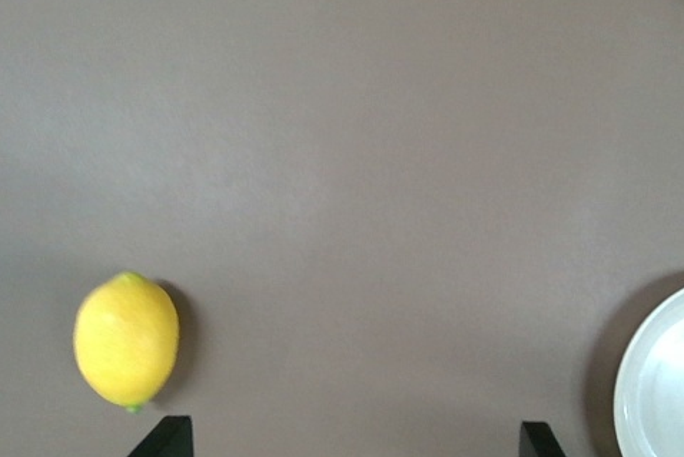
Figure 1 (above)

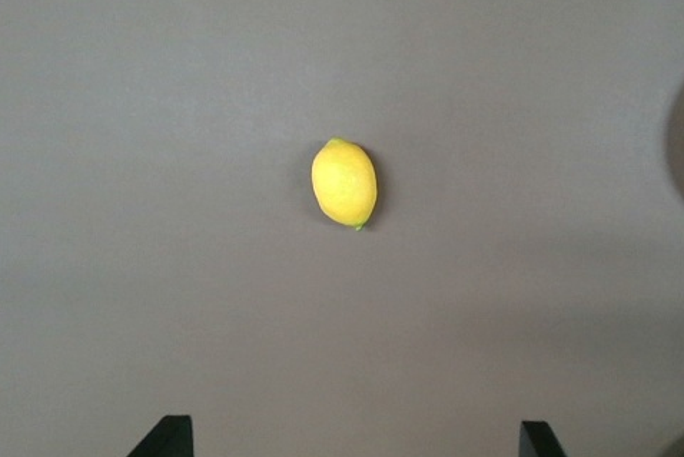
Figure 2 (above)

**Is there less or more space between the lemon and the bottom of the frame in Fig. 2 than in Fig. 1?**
More

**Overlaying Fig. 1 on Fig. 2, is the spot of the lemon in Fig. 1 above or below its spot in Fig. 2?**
Below

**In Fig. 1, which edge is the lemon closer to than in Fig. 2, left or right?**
Left

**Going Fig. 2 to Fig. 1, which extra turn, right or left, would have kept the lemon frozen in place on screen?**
Left

